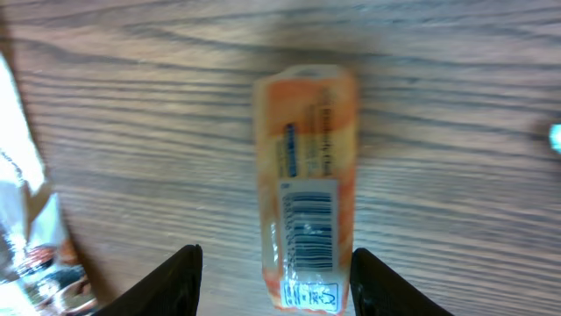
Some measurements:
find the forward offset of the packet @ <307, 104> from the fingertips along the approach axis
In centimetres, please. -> 0.7 cm
